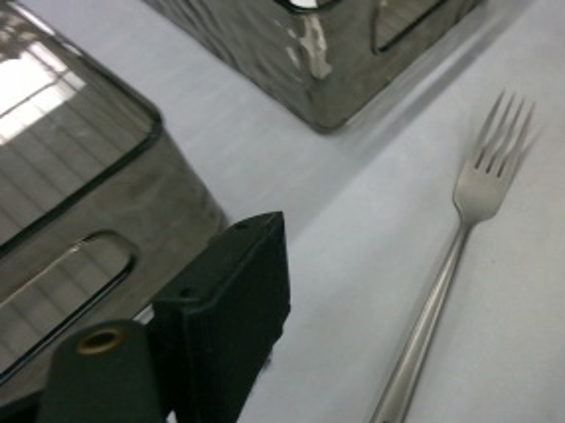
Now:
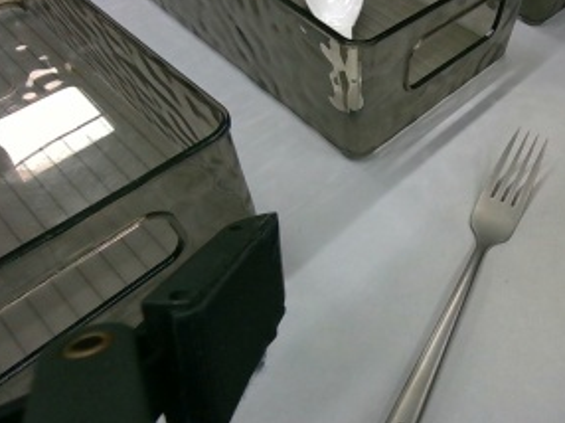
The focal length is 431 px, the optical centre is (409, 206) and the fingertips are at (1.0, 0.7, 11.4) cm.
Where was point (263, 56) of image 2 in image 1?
[212, 22]
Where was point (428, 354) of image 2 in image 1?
[413, 345]
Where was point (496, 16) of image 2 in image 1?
out of view
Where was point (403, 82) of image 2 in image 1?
[371, 45]
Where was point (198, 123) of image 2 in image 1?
[131, 122]
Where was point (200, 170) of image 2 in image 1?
[140, 177]
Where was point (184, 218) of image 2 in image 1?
[130, 232]
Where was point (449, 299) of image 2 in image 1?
[433, 285]
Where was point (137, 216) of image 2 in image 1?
[73, 240]
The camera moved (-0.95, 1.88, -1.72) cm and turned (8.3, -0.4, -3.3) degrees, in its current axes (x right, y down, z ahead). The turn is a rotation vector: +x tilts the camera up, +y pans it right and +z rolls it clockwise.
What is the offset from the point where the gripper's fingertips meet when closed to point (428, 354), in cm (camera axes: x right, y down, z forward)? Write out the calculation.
Match in image 1: (413, 345)
Lens distortion: small
Without the rotation = (413, 345) rotated by (-8.3, 0.4, 3.3) degrees = (406, 418)
Parallax in y = 418 − 354 = 64 px
Pixels from centre = 418 − 206 = 212 px
Depth = (focal length × move down − pixels from centre × move ahead) / parallax = (431 × 1.88 − 212 × (-1.72)) / 64 = (810.28 − (-364.64)) / 64 = 1174.92 / 64 = 18.4 cm
Right of the camera = (x − centre x) × depth / focal length = (428 − 409) × 18.4 / 431 = 0.8 cm
Down from the camera = (y − centre y) × depth / focal length = (354 − 206) × 18.4 / 431 = 6.3 cm
Offset = (right, down, depth) − fingertips = (0.8, 6.3, 18.4) − (1.0, 0.7, 11.4) = (-0.2, 5.6, 7.0) cm
Between the fingers? no
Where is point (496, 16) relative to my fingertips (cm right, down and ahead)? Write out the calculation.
Match in image 1: out of view, so can't triangulate
Depth ≈ 25.5 cm
Right of the camera = (x − centre x) × depth / focal length = (496 − 409) × 25.5 / 431 = 5.1 cm
Down from the camera = (y − centre y) × depth / focal length = (16 − 206) × 25.5 / 431 = -11.2 cm
Offset = (right, down, depth) − fingertips = (5.1, -11.2, 25.5) − (1.0, 0.7, 11.4) = (4.1, -11.9, 14.1) cm
Between the fingers? no
